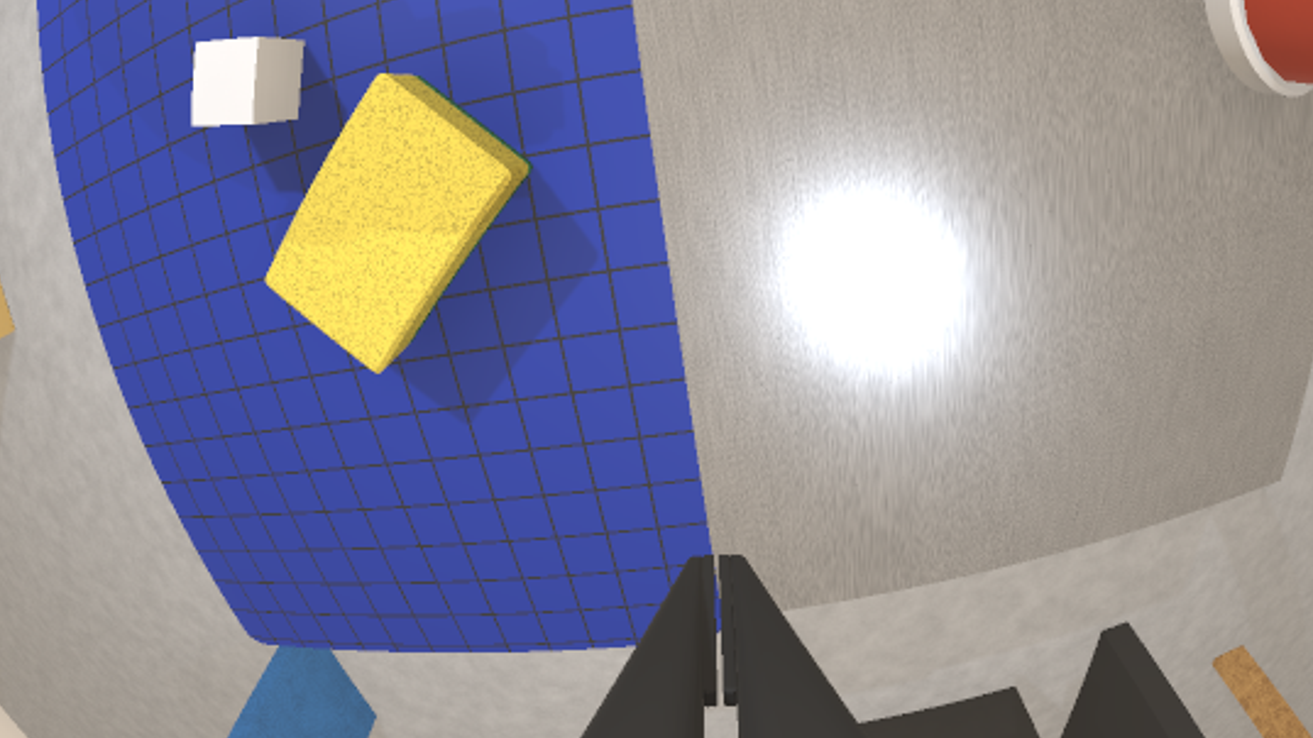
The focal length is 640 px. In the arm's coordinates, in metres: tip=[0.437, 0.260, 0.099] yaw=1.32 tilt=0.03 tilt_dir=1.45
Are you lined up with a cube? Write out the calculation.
Cube: at (245, 81)
Spot straight below the gripper: (698, 305)
Gap right in the picture ≈ -0.164 m
Gap up in the picture ≈ 0.111 m
Picture right, in the arm's axes = (cos(yaw), sin(yaw)) = (cos(1.32), sin(1.32)) = (0.248, 0.969)
Picture up, in the arm's axes = (-sin(yaw), cos(yaw)) = (-0.969, 0.248)
Move = gap right × picture right + gap up × picture up = -0.164 × (0.248, 0.969) + 0.111 × (-0.969, 0.248) = (-0.148, -0.131) m
Goal = tip + move = (0.437, 0.260) + (-0.148, -0.131) = (0.289, 0.129) m
Length of the move = √((-0.148)² + (-0.131)²) = 0.198 m
Lined up (within 0.02 m)? 0.198 ≥ 0.02, so no
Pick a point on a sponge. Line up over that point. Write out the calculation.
Sponge: at (394, 216)
Spot straight below the gripper: (698, 305)
Gap right in the picture ≈ -0.104 m
Gap up in the picture ≈ 0.051 m
Picture right, in the arm's axes = (cos(yaw), sin(yaw)) = (cos(1.32), sin(1.32)) = (0.248, 0.969)
Picture up, in the arm's axes = (-sin(yaw), cos(yaw)) = (-0.969, 0.248)
Move = gap right × picture right + gap up × picture up = -0.104 × (0.248, 0.969) + 0.051 × (-0.969, 0.248) = (-0.075, -0.088) m
Goal = tip + move = (0.437, 0.260) + (-0.075, -0.088) = (0.362, 0.172) m
Length of the move = √((-0.075)² + (-0.088)²) = 0.116 m
Lined up before the move (within 0.02 m)? 0.116 ≥ 0.02, so no
